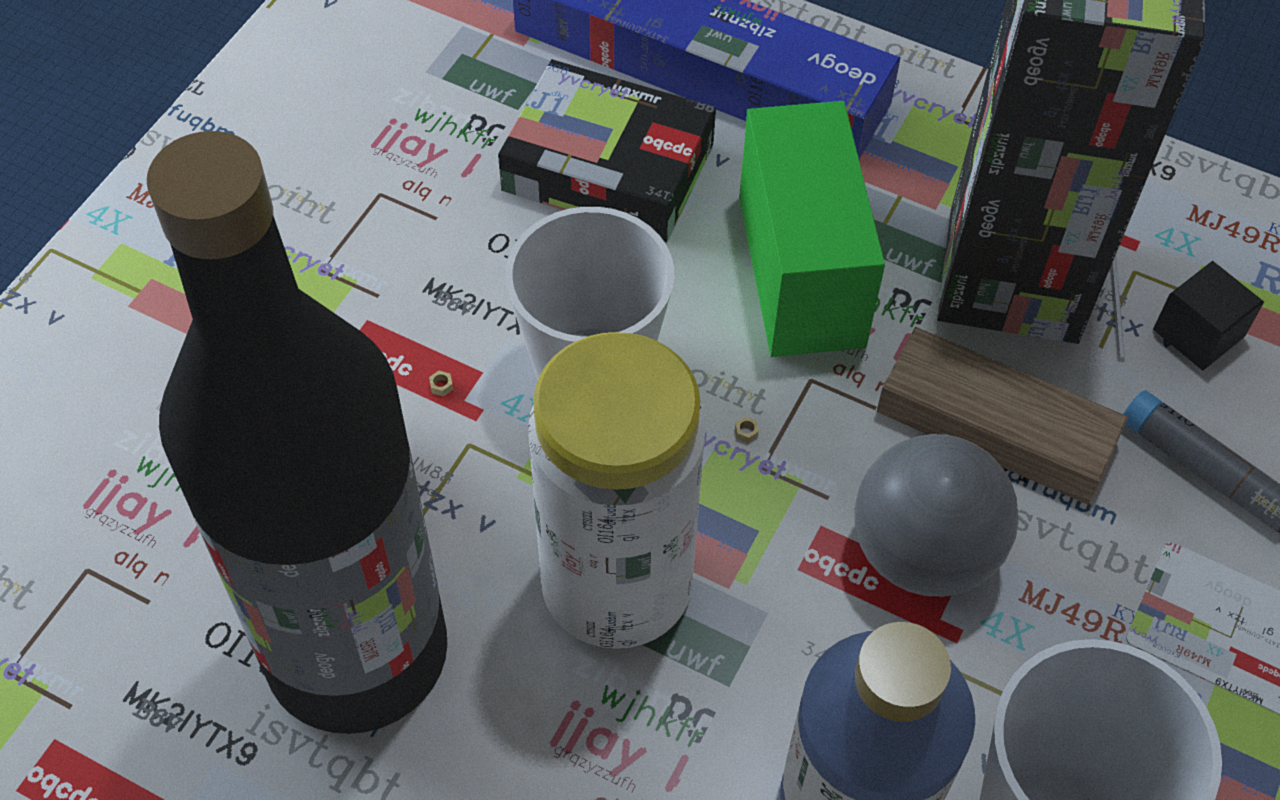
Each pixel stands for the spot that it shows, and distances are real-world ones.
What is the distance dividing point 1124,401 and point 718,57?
0.256 m

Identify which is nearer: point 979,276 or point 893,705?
point 893,705

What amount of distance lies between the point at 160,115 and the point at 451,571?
1165 millimetres

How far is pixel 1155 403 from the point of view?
0.742 m

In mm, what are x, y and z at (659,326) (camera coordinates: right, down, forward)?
(8, -31, 710)

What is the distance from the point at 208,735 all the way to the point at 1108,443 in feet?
1.299

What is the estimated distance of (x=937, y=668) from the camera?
1.807ft

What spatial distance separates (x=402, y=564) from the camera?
0.589 meters

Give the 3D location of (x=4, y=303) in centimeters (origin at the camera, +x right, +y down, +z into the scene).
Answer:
(-29.7, -4.5, 78.5)

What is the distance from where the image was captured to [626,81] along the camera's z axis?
825 mm

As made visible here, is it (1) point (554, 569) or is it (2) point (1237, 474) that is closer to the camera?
(1) point (554, 569)

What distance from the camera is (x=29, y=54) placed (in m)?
1.781

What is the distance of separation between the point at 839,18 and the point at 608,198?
18.6 cm

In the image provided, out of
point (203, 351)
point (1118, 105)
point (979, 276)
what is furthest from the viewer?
point (979, 276)

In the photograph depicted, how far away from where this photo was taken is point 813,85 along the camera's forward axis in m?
0.817

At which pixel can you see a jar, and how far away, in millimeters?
(616, 487), 580 millimeters

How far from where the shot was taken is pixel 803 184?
74.6cm

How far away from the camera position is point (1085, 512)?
2.401ft
